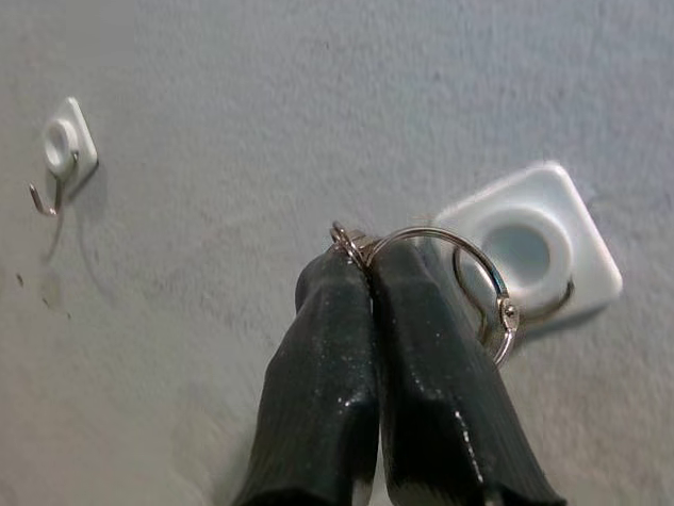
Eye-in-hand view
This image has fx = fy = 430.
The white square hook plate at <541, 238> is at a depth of 10 cm.
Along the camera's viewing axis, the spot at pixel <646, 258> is 10 cm out.
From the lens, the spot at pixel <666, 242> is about 9 cm away.
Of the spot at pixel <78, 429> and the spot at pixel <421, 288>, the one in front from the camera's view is the spot at pixel <421, 288>.
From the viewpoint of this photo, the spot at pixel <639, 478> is 10 cm away.
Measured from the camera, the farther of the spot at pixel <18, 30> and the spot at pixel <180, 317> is the spot at pixel <18, 30>.
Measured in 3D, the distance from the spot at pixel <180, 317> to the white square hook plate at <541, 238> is 15 cm.
